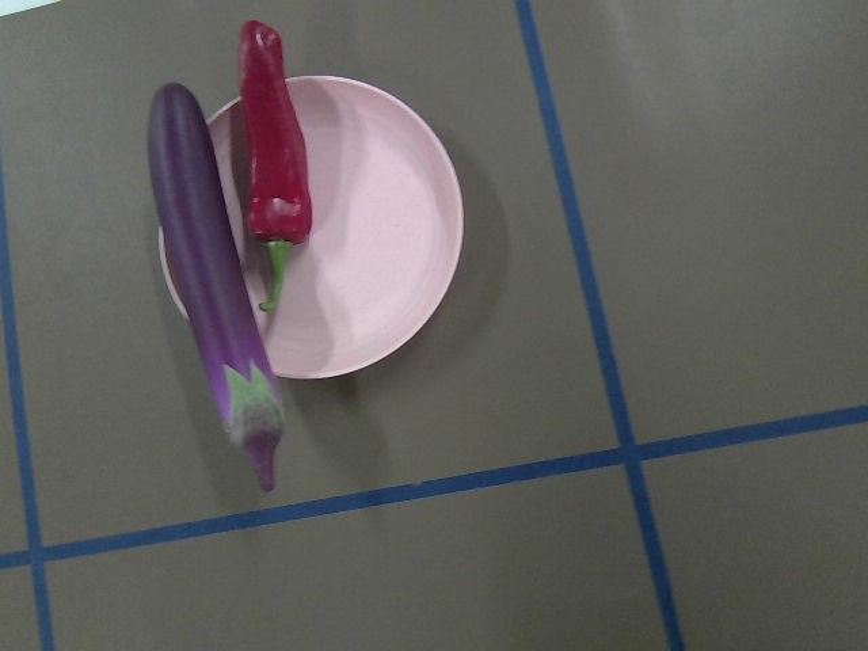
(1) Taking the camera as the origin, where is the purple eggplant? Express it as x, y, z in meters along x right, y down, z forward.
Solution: (-0.148, -0.088, 0.373)
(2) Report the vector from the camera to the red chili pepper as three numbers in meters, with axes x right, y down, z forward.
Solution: (-0.097, -0.072, 0.395)
